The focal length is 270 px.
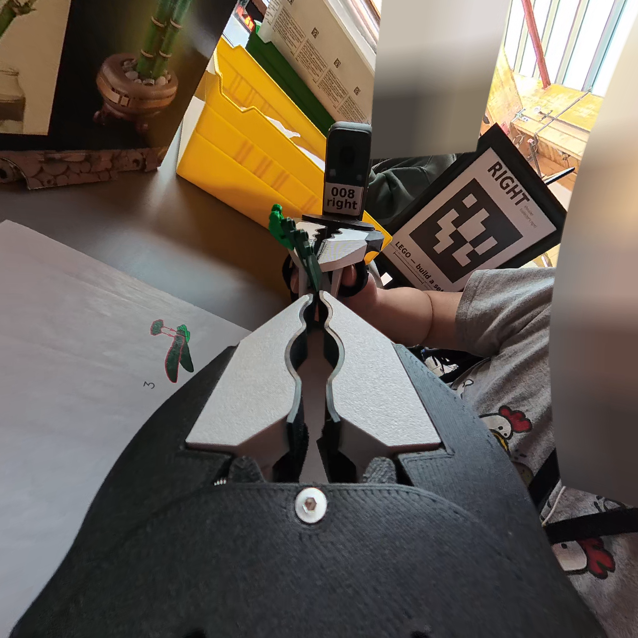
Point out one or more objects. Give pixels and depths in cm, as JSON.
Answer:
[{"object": "yellow bin", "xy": [248, 152], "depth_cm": 26.6}, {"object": "counter", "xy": [165, 238], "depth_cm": 21.9}, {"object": "open booklet", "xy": [103, 345], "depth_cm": 14.6}]

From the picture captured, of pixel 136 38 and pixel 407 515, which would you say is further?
pixel 136 38

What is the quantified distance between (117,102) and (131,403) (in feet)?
0.608

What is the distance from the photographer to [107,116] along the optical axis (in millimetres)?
170

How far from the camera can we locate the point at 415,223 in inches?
22.47

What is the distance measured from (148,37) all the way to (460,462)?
0.252 m

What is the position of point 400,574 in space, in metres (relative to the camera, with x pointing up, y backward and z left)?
(-0.040, -0.042, -0.013)

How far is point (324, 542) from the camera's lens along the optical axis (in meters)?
0.045

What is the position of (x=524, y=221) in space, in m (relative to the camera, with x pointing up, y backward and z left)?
(0.184, -0.507, -0.390)

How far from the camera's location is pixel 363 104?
546 millimetres

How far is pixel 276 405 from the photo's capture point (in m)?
0.074

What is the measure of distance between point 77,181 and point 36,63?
0.245 feet

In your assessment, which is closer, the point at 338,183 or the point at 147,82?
the point at 147,82

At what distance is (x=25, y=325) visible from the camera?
12.7cm

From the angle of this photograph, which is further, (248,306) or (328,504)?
(248,306)

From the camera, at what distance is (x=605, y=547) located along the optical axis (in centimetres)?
22.9

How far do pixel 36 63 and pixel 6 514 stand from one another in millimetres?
188

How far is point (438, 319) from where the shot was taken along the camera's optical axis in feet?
1.429
